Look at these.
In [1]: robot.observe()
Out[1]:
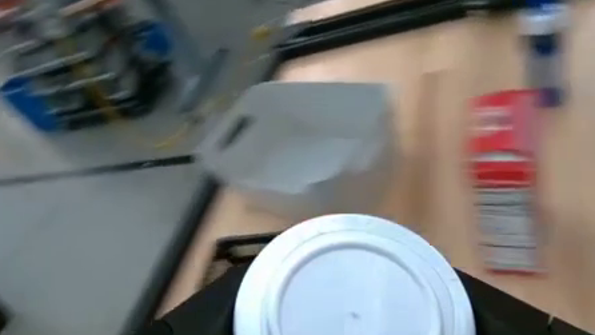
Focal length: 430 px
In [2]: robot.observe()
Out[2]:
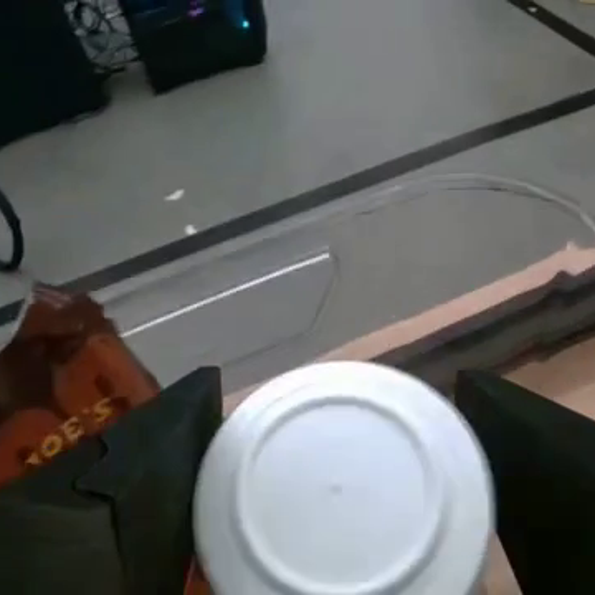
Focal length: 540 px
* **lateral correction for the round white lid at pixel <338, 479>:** 0.003 m to the left
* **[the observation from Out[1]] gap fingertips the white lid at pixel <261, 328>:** 0.037 m
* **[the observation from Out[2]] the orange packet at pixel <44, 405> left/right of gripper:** left
